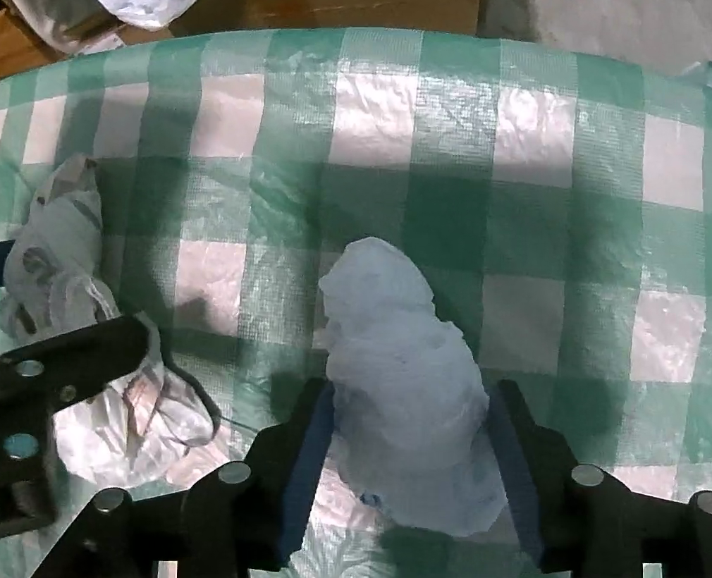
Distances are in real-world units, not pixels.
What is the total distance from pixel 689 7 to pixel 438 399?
937mm

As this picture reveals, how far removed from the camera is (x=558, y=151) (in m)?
0.140

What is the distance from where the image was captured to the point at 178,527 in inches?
2.79

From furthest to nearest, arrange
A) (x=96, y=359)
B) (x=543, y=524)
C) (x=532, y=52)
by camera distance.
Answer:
(x=532, y=52) → (x=96, y=359) → (x=543, y=524)

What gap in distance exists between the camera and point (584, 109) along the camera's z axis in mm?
136

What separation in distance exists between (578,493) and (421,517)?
0.055 m

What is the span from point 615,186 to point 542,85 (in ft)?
0.153

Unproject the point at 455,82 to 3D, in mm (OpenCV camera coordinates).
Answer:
(34, -76, 143)

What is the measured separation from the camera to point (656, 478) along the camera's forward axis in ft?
0.421

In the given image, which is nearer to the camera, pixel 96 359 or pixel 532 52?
pixel 96 359

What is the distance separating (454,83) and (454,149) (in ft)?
0.083

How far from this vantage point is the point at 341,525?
0.149 meters

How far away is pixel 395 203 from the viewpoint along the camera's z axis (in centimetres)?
15.3

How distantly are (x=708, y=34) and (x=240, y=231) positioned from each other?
2.954 ft

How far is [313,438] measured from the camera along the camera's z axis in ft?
0.326

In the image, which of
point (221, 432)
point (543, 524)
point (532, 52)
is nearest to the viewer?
point (543, 524)

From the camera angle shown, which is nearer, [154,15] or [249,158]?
[249,158]

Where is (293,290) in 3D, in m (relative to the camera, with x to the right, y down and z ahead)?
(-0.023, 0.000, 0.160)

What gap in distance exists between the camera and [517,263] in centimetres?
14.6

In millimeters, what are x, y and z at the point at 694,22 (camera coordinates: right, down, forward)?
(619, -512, 514)

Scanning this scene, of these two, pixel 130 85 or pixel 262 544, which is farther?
pixel 130 85

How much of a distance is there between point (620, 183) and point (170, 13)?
35.1cm

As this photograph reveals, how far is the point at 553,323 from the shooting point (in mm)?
143
